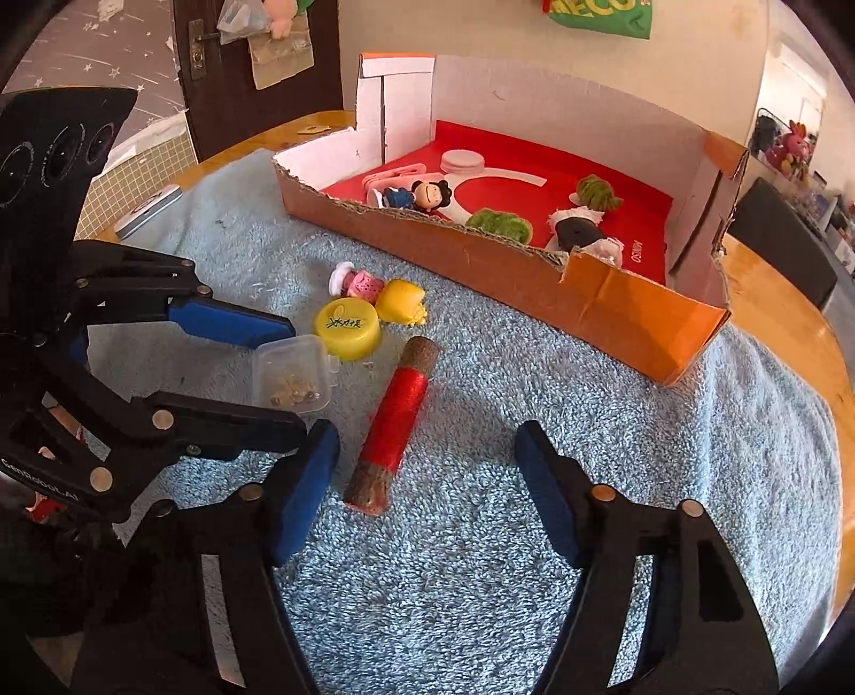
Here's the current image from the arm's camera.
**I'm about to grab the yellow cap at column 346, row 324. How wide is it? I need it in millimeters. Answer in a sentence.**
Width-wise, the yellow cap at column 346, row 324 comes in at 27 millimeters.

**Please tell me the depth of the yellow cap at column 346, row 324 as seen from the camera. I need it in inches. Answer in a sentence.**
From where the picture was taken, the yellow cap at column 346, row 324 is about 5.5 inches away.

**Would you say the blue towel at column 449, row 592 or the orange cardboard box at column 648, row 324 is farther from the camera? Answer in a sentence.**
Of the pair the blue towel at column 449, row 592 and the orange cardboard box at column 648, row 324, the one farther out is the orange cardboard box.

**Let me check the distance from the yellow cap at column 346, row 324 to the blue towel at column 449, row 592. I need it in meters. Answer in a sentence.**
The blue towel at column 449, row 592 lies at a distance from the yellow cap at column 346, row 324 of about 0.113 meters.

